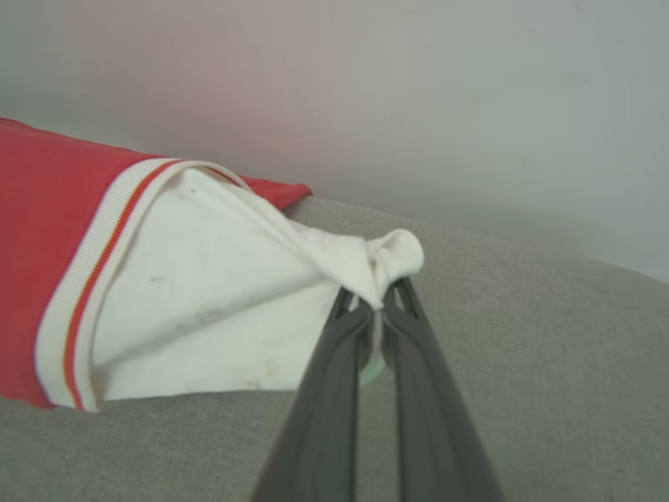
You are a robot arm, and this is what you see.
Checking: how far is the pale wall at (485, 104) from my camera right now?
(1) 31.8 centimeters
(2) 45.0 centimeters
(1)
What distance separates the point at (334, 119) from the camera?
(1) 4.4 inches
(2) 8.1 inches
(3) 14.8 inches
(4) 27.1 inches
(3)
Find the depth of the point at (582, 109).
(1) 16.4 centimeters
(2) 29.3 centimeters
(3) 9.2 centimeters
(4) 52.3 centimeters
(2)
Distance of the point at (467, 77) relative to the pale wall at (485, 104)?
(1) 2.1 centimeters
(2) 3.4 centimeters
(2)
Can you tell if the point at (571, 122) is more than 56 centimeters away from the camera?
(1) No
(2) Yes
(1)
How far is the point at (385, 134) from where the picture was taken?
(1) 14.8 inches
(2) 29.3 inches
(1)
